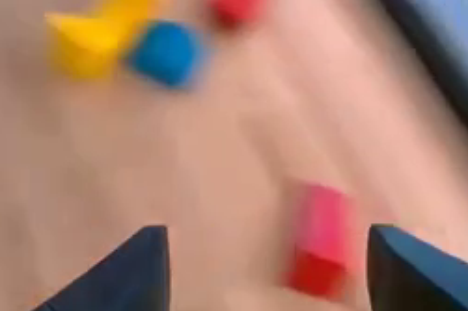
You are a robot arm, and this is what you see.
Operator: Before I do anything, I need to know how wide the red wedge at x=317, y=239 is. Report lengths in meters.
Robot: I'd estimate 0.030 m.
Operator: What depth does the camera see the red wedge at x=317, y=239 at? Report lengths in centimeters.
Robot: That's 30.7 cm.
